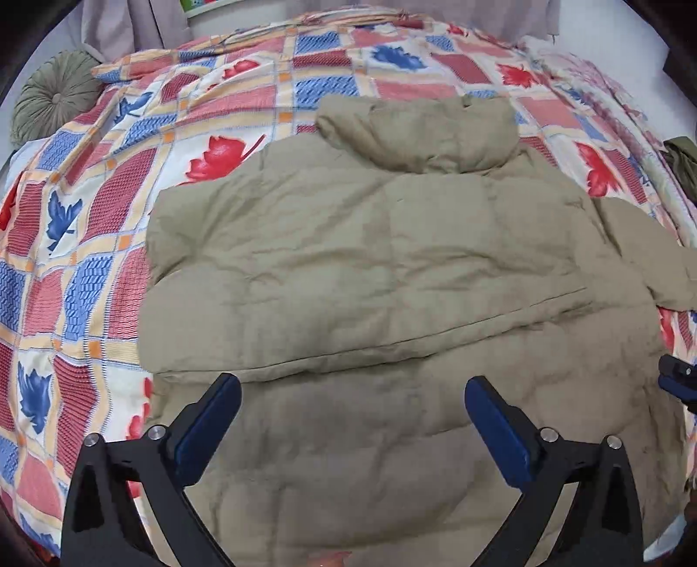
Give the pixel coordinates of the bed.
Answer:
(100,244)

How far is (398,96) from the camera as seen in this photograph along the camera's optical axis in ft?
1.029

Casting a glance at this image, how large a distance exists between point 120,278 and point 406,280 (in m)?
0.264

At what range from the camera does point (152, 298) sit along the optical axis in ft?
0.537

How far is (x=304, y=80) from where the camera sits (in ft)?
1.014

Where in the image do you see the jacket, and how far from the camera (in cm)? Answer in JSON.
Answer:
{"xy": [392, 271], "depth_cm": 17.4}

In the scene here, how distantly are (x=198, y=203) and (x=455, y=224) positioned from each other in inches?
8.05

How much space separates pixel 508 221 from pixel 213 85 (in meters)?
0.485

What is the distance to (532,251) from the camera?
0.193 m

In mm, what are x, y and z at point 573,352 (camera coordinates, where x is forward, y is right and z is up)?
(160, 180, -43)

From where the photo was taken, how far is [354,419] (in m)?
0.142

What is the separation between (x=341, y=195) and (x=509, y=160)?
0.197 metres

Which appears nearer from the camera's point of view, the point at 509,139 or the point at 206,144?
the point at 509,139

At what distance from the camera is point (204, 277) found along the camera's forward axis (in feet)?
0.555

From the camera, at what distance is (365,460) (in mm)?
129

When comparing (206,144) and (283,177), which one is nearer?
(283,177)

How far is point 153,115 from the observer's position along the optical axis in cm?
27.8

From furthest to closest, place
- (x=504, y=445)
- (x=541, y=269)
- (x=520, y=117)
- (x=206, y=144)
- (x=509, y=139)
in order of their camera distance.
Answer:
(x=520, y=117), (x=206, y=144), (x=509, y=139), (x=541, y=269), (x=504, y=445)

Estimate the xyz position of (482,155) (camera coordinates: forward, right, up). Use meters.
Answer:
(0.224, 0.135, 0.146)
